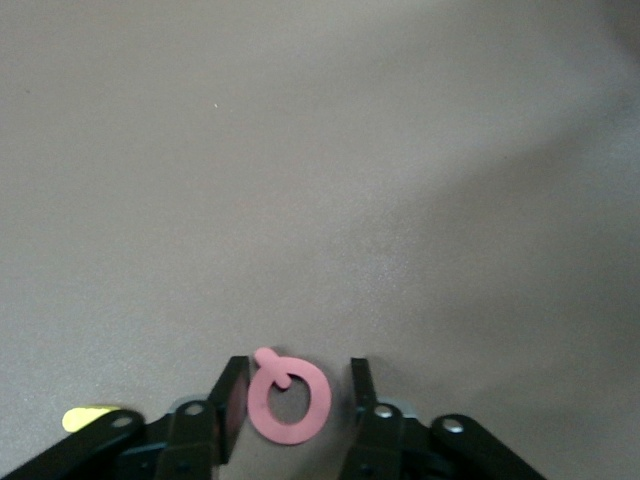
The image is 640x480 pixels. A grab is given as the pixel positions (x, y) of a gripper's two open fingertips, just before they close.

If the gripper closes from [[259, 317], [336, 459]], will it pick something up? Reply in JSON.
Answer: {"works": true}

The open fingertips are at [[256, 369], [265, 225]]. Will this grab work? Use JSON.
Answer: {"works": false, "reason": "finger_hits_object"}

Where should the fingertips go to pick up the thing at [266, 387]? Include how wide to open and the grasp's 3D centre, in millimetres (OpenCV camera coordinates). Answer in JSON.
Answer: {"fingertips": [[215, 394], [367, 396]], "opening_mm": 61, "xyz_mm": [-13, 60, 154]}

